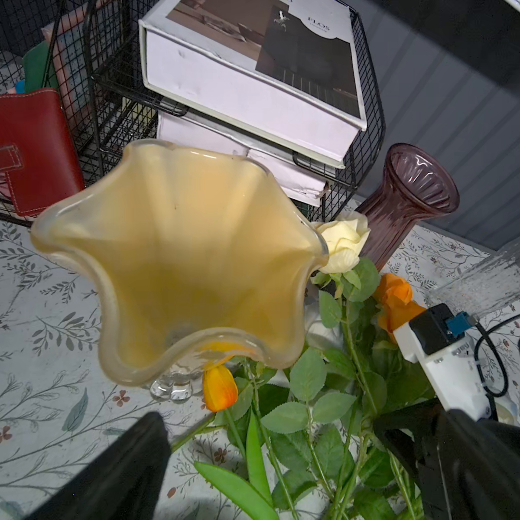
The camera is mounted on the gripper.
If a zoomed-in crop is centered on the red stitched leather wallet and I want it on the yellow vase located at column 195, row 246 instead, which way do I slide the crop, right or left?
A: left B: right
-> B
Measuring the gap starting at the gripper and ending at the yellow vase located at column 195, row 246, which direction would the ruler point, from the camera's view, right or left?
A: right B: left
-> B
Once the image is turned upside down by a half-turn rotation, is the dark purple vase located at column 406, row 197 on the left or right of the red stitched leather wallet?
A: right B: left
-> B
Which side of the dark purple vase located at column 406, row 197 do I put my fingers on to slide it farther from the gripper, right or left, in the camera view?
A: left B: right
-> A
